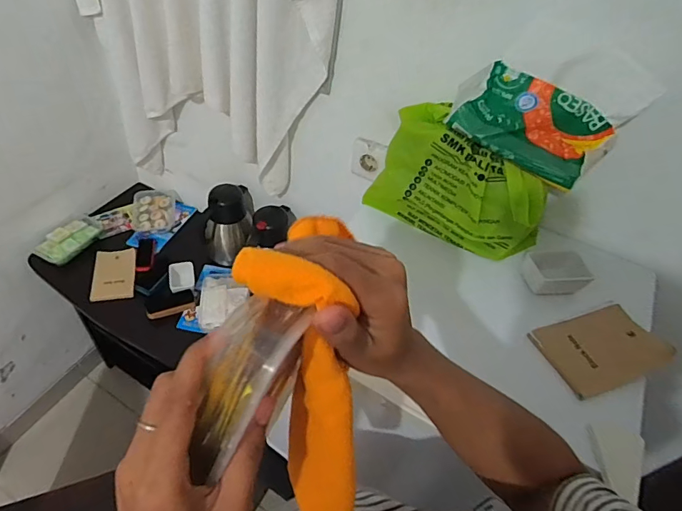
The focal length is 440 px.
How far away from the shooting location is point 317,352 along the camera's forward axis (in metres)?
0.262

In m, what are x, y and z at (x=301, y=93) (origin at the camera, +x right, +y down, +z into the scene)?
(-0.077, -0.309, 0.838)

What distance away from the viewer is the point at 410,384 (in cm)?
33.6

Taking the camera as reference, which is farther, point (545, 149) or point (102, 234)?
point (102, 234)

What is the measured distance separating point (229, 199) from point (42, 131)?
1.638 ft

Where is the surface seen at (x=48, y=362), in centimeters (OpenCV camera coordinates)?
(-94.7, 34.6, 133.8)

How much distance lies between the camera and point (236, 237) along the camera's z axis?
111.5 centimetres

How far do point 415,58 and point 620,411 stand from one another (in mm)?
576

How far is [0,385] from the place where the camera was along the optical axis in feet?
3.930

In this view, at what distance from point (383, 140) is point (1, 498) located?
5.052 ft

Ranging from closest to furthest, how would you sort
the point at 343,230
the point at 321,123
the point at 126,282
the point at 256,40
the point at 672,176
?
the point at 343,230
the point at 672,176
the point at 256,40
the point at 321,123
the point at 126,282

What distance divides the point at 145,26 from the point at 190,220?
1.763 ft

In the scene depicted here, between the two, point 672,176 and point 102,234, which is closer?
point 672,176

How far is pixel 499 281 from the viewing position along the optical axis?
2.391 ft

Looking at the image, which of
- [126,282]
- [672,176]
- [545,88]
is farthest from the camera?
[126,282]

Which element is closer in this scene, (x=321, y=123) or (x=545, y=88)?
(x=545, y=88)

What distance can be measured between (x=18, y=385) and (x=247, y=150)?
3.459 ft

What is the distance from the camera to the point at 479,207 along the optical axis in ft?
2.255

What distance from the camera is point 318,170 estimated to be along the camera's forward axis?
37.85 inches

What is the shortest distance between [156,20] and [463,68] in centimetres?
60.0

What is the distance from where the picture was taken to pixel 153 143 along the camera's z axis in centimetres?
113.5

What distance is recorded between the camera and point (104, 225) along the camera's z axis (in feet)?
3.928

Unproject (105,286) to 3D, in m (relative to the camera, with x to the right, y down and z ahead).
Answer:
(-0.589, 0.078, 1.047)
